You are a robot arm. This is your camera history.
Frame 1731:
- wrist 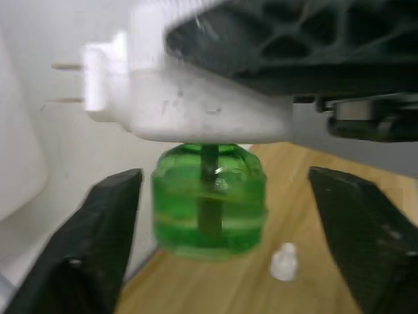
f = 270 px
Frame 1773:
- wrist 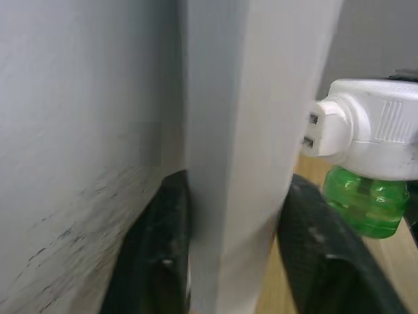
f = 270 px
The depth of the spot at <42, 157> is 2.7 inches.
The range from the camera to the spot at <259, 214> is 3.0 inches.
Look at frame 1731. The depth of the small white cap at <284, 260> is 12.4 inches.
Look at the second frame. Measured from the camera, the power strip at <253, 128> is 2.5 inches away.
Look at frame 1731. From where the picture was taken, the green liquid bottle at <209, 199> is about 3.2 inches away.
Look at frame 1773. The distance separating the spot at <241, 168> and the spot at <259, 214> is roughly 0.7 inches.
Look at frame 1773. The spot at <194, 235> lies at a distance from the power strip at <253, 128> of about 1.6 inches.
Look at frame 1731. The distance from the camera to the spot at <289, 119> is 2.7 inches.
